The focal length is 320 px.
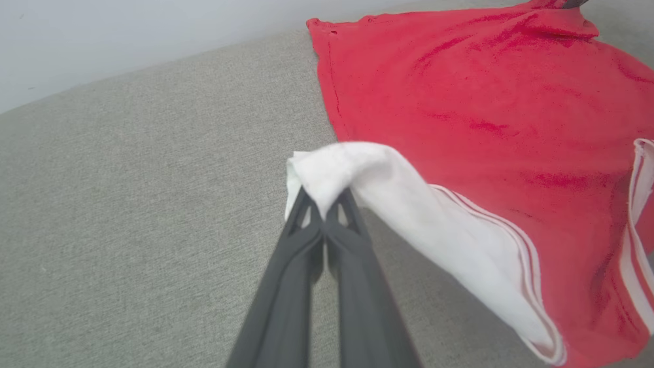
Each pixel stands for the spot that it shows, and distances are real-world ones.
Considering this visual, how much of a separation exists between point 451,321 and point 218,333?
143mm

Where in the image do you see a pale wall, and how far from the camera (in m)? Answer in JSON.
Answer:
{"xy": [120, 1], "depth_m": 0.473}

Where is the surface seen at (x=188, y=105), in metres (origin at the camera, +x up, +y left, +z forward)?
(0.083, 0.144, 0.335)

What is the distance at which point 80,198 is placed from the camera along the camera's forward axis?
0.27 meters

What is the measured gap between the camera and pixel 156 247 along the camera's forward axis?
24.0cm

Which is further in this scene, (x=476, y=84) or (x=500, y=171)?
(x=476, y=84)

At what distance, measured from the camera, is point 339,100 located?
31.0 centimetres

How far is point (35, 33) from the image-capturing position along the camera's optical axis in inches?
18.55

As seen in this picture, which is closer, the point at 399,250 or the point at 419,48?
the point at 399,250

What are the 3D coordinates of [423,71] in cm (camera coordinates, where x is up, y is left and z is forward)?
(11.9, -10.2, 32.7)

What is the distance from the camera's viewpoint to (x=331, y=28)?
38.8 cm

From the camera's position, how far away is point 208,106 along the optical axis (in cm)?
32.9

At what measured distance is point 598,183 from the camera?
23.8 cm

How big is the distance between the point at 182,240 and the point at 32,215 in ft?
0.47

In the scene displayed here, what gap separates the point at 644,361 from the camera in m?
0.18

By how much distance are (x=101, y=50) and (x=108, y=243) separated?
43.2 cm

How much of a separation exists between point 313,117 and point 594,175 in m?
0.24

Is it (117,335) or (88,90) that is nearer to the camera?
(117,335)
